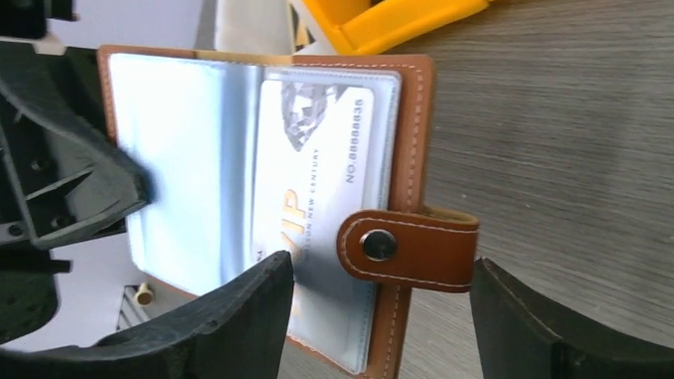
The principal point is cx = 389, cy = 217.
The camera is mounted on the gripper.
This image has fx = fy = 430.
1. Give the coordinates of the whitish credit card relative to where the fingertips meet when the gripper is closed, in cm, camera axes x right, y down, z forward.
[-2.1, -4.8, -1.2]
